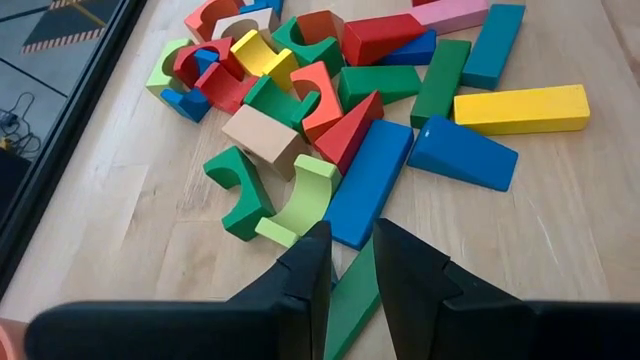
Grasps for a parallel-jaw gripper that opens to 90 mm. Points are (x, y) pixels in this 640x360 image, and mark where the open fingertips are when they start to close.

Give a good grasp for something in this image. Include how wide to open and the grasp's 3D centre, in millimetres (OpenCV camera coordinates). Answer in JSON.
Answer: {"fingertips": [[290, 107], [388, 127]], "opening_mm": 80, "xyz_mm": [10, -49, 238]}

